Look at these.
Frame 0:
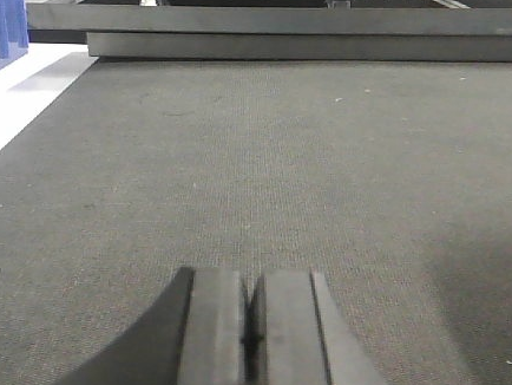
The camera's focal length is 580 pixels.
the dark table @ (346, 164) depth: 561 millimetres.
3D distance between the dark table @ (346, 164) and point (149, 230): 216 millimetres.
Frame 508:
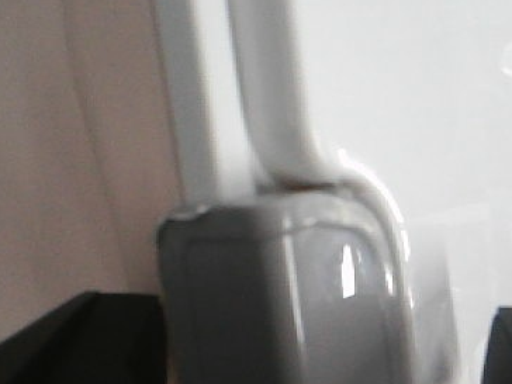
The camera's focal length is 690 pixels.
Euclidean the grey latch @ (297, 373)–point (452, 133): 61 millimetres.
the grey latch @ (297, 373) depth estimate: 96 millimetres.
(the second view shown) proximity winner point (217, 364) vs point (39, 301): Point (217, 364).
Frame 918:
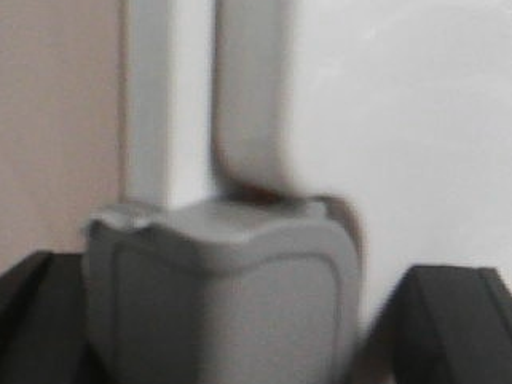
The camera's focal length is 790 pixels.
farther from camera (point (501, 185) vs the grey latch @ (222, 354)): Point (501, 185).
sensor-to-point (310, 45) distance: 88 millimetres.
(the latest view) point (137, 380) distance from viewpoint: 93 millimetres.
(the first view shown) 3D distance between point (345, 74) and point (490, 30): 242 millimetres.
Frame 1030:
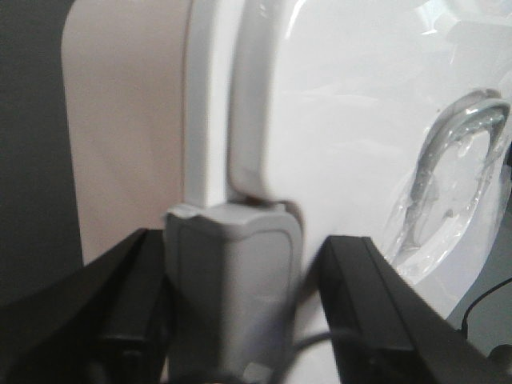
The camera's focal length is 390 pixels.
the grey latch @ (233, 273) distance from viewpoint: 85 millimetres.
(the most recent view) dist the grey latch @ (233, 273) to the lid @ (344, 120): 51 millimetres.
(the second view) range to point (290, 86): 100 millimetres.
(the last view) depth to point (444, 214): 199 millimetres.
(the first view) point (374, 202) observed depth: 488 millimetres.
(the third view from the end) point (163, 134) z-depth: 105 millimetres.
